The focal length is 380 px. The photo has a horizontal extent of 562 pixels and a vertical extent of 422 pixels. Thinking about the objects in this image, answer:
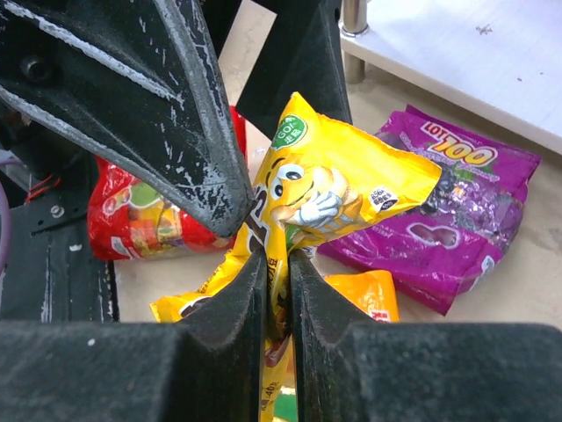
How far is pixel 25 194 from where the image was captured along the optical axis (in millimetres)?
444

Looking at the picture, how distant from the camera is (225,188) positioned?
0.10 metres

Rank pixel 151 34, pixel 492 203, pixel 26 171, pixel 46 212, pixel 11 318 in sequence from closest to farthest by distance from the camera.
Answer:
pixel 151 34 < pixel 492 203 < pixel 11 318 < pixel 46 212 < pixel 26 171

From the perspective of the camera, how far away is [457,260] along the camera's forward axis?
26.9 cm

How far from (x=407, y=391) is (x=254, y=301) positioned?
6.7 centimetres

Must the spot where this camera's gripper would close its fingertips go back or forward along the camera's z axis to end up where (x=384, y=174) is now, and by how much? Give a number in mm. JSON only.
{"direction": "back", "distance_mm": 28}

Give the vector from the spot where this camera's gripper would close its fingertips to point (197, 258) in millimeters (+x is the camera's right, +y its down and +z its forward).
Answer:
(-81, 28, 221)

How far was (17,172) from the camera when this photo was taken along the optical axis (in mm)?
457

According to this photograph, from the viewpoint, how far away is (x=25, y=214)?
42.4 cm

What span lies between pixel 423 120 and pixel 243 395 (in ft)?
1.10

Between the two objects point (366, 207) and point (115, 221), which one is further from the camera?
point (115, 221)

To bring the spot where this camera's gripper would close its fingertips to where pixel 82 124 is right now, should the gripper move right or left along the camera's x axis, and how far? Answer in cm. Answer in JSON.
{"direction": "left", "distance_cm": 5.4}

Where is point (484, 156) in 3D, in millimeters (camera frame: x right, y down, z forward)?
(171, -45, 318)

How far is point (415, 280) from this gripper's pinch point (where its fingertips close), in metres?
0.16

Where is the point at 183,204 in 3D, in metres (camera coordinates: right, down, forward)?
(-0.026, -0.002, 0.101)

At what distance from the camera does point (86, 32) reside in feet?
0.33

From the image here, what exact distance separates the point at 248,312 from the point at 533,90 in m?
0.36

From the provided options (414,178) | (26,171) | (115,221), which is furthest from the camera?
(26,171)

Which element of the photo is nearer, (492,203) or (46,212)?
(492,203)

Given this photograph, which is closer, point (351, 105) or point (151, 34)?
point (151, 34)

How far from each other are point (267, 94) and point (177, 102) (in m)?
0.09

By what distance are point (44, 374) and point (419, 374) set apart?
3.1 centimetres

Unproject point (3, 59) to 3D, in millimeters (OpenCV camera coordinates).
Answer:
(-74, -40, 101)

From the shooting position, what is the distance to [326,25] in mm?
162

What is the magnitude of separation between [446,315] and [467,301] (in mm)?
43

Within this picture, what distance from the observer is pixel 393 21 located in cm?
41.3

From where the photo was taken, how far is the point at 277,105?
178 mm
